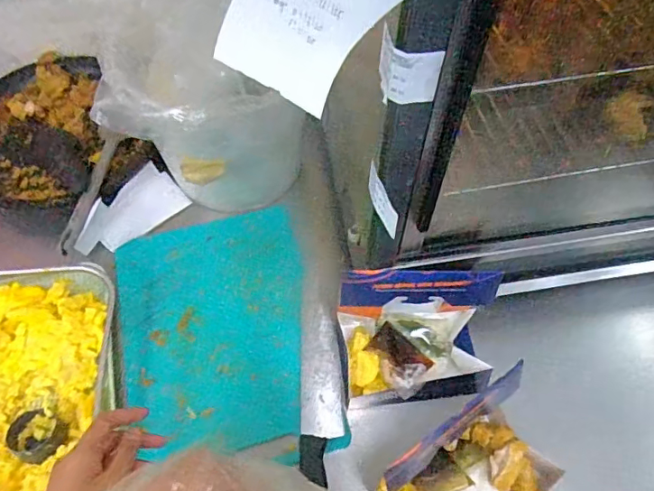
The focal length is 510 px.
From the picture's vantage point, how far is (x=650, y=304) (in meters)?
0.931

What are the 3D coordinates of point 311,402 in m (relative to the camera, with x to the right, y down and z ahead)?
(-0.019, 0.189, 0.612)

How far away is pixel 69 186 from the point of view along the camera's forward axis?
738mm

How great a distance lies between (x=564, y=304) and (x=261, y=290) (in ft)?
2.223

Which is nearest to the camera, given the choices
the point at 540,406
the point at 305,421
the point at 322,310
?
the point at 305,421

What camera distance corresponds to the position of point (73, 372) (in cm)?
61.5

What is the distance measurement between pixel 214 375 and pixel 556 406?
803 mm

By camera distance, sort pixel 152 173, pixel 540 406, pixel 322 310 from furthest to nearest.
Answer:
pixel 540 406 > pixel 152 173 > pixel 322 310

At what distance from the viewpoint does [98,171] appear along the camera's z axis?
716 millimetres

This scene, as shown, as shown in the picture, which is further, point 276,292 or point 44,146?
point 44,146

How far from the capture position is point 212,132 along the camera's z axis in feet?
2.073

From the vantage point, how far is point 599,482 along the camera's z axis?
103.7cm

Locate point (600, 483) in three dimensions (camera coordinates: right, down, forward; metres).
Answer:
(0.561, 0.488, 1.035)

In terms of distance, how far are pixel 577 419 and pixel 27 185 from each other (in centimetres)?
111.2

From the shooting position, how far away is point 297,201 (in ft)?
2.598

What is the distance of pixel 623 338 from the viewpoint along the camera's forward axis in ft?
3.221

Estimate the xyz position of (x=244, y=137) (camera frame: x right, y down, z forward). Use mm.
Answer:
(-110, -143, 673)

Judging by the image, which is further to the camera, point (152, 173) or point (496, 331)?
point (496, 331)

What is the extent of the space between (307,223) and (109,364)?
0.327 metres

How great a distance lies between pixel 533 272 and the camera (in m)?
0.610

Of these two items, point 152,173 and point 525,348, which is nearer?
point 152,173

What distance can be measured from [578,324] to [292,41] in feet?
3.188

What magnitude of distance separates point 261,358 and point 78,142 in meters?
0.441
